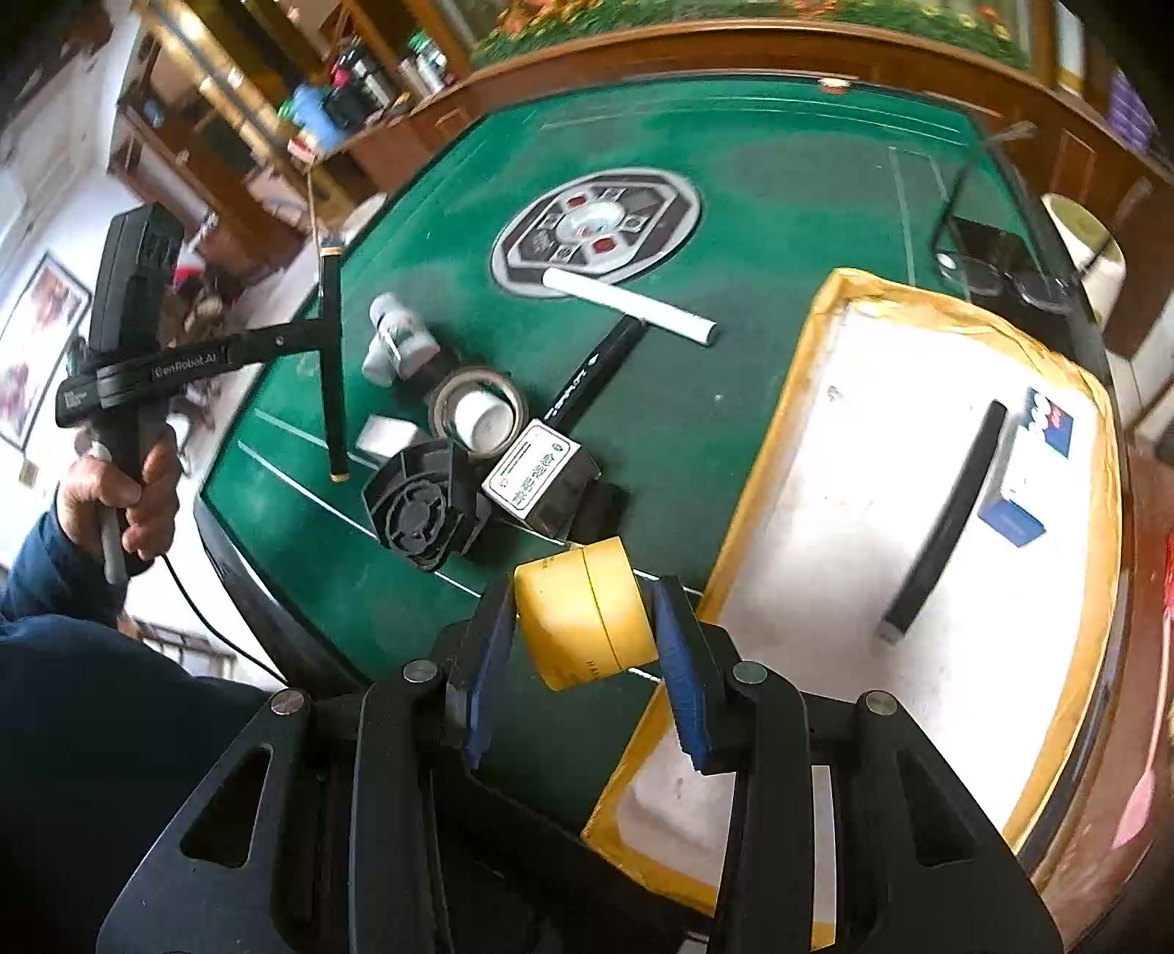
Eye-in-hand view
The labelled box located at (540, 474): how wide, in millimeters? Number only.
46
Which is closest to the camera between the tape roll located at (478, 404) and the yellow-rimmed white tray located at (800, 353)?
yellow-rimmed white tray
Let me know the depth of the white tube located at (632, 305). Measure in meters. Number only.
0.280
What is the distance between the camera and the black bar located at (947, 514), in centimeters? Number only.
16.2
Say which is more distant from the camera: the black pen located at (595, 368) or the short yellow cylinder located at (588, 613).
black pen
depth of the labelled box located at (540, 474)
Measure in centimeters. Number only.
22.2
